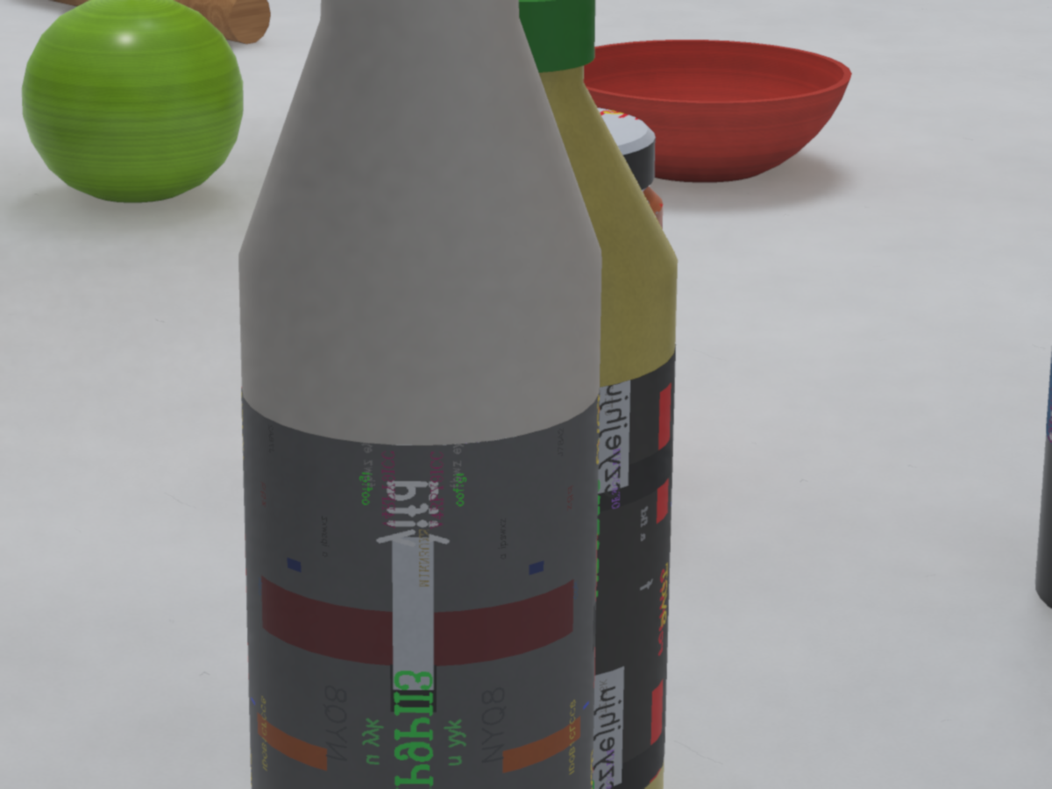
<question>the point at 498,776 further than 40 inches from cam
Yes or no?</question>
<answer>no</answer>
<question>Straight-line distance, the bowl at 718,126 to the point at 181,595?</question>
<answer>16.1 inches</answer>
<question>I'd like to know which is nearer the camera: the point at 683,426 or the bowl at 718,126.</question>
<answer>the point at 683,426</answer>
<question>Taking 10 inches as the threshold, is the point at 764,767 beyond it from the camera? Yes or no?</question>
<answer>yes</answer>
<question>If I'm looking through this camera, how far away is the point at 546,632?</question>
<answer>18.1 inches</answer>
